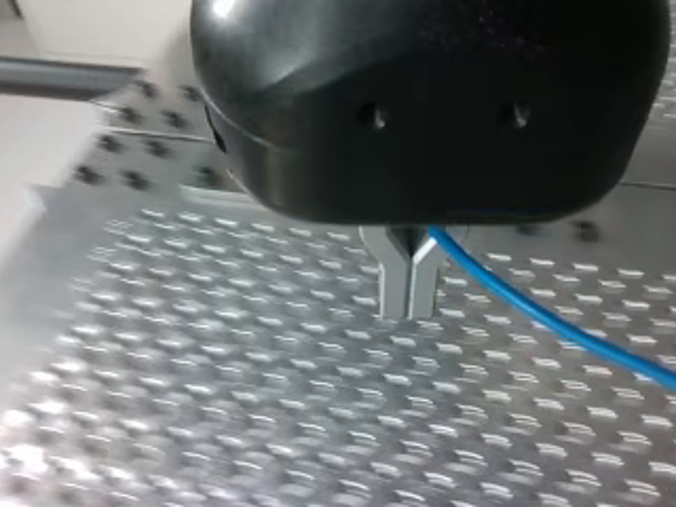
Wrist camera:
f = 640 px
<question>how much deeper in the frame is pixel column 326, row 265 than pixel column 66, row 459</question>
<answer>Looks like 67mm.</answer>
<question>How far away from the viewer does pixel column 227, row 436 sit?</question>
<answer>Depth: 250mm.</answer>
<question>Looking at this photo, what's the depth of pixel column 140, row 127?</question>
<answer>404mm.</answer>
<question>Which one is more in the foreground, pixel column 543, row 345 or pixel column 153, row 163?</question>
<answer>That's pixel column 543, row 345.</answer>
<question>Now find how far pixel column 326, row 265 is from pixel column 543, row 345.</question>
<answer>It comes to 108mm.</answer>
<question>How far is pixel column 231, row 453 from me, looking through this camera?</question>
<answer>It's roughly 245mm from the lens.</answer>
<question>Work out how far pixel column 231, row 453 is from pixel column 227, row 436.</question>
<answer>It's about 8mm.</answer>
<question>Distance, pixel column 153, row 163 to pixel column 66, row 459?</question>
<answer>They're about 185mm apart.</answer>
